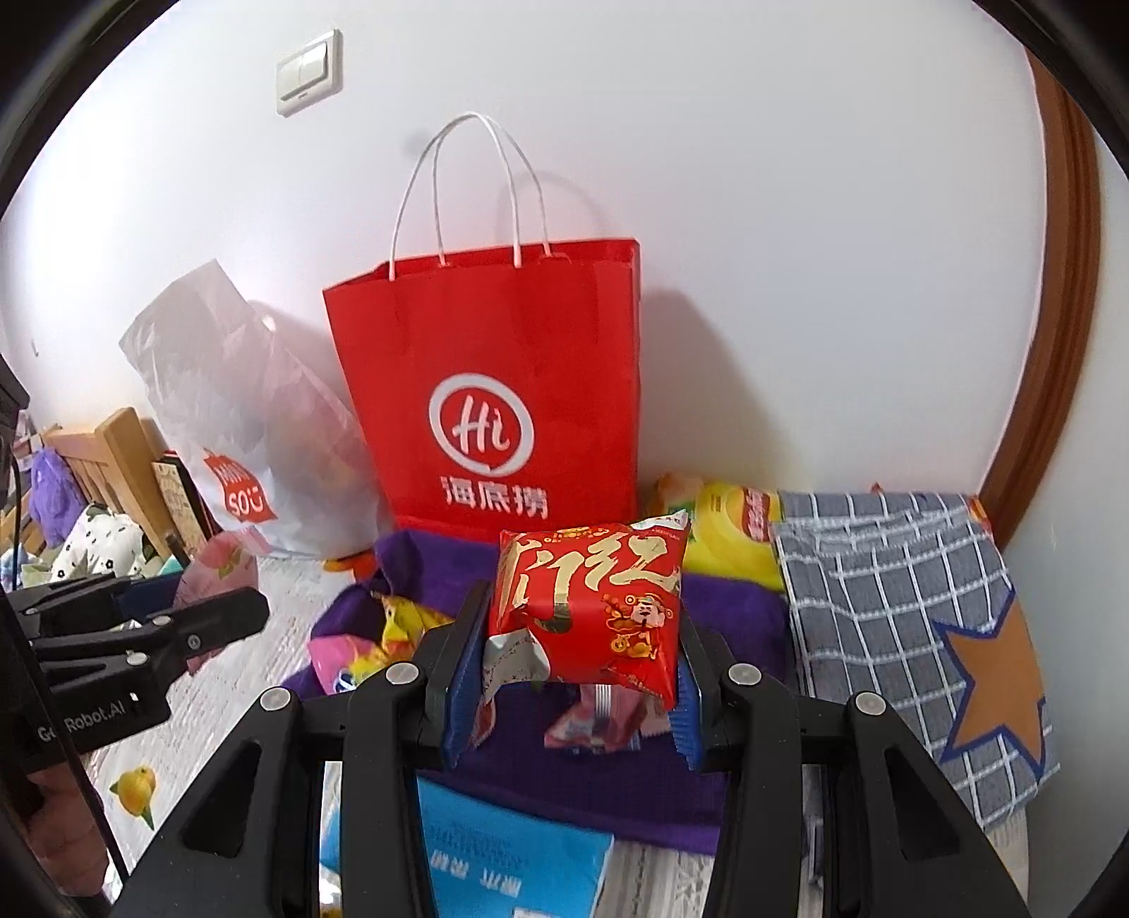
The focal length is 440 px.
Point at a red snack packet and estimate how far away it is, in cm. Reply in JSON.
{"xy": [586, 600], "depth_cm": 8.8}
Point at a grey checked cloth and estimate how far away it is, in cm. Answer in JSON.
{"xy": [876, 568], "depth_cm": 31.1}
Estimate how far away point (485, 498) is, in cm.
35.1
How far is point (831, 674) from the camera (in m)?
0.231
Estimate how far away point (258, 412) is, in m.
0.295
